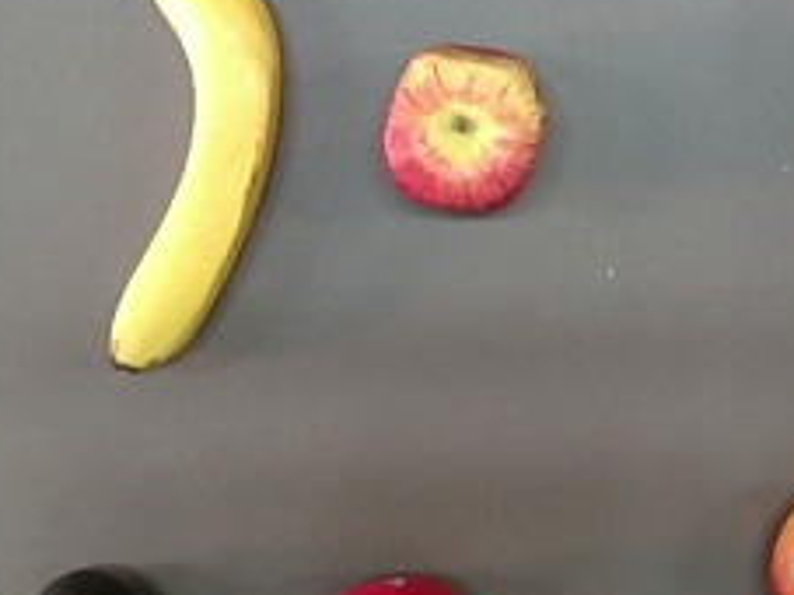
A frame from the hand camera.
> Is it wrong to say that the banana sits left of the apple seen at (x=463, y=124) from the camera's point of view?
no
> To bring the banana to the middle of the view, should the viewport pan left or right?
left
